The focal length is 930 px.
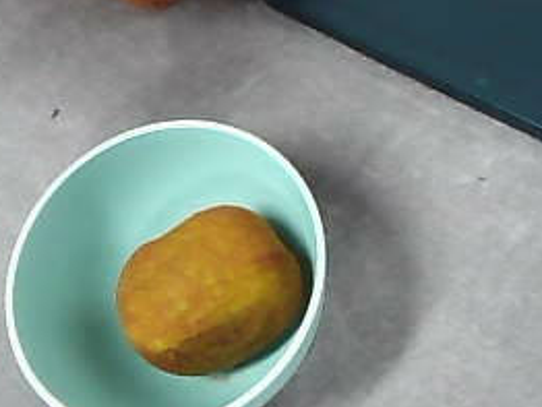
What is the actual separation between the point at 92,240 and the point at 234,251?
6.4 cm

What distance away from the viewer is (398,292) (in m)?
0.360

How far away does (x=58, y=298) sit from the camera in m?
0.354

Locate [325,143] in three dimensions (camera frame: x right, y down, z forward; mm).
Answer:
(23, -25, 395)

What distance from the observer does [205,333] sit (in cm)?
33.0

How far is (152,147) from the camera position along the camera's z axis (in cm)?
35.5

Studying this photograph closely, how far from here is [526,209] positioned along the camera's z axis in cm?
36.1

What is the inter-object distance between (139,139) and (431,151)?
0.385ft

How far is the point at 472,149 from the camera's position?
0.376m

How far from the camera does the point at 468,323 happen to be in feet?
1.142

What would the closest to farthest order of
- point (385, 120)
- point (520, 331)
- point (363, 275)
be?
point (520, 331), point (363, 275), point (385, 120)

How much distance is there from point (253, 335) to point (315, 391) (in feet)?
0.117

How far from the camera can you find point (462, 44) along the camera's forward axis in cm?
39.2

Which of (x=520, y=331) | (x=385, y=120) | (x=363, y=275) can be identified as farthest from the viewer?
(x=385, y=120)

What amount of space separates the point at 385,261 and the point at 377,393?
5.2cm

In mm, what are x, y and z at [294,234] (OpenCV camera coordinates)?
(9, 12, 359)

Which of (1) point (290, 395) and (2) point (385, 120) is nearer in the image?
(1) point (290, 395)

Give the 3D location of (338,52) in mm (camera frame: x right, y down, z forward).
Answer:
(29, -66, 411)

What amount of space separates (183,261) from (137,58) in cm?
13.7

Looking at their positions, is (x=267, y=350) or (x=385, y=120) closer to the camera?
(x=267, y=350)

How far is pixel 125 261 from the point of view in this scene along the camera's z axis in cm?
37.6

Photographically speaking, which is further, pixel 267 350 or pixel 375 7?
pixel 375 7

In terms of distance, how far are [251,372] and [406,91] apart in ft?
0.439
